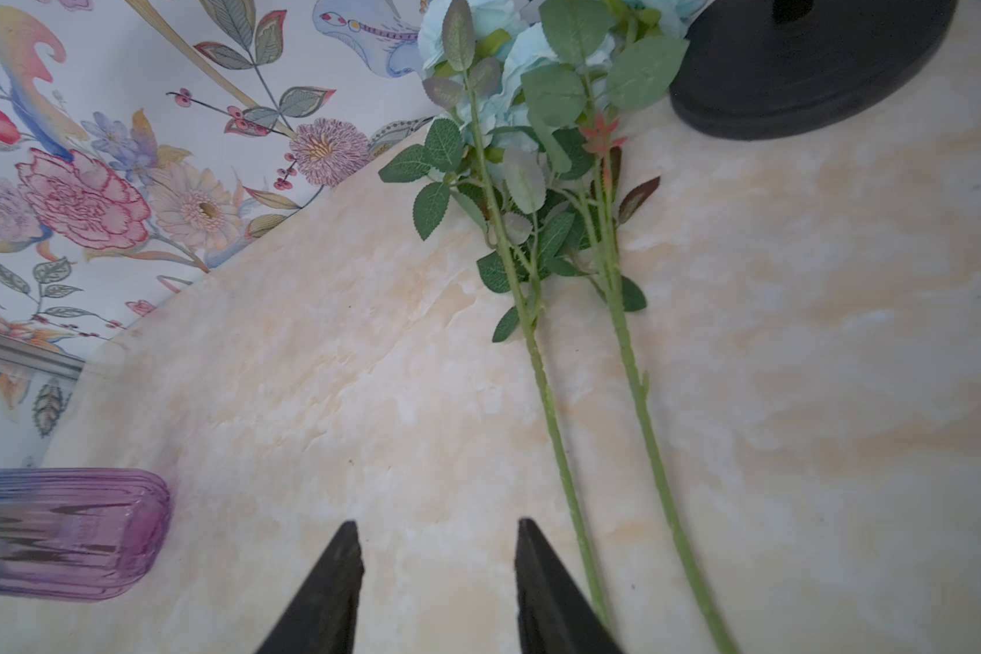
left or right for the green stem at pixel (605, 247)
right
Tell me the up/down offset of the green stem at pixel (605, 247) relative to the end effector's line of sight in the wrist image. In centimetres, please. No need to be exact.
up 3 centimetres
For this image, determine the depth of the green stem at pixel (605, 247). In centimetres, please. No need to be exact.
21 centimetres
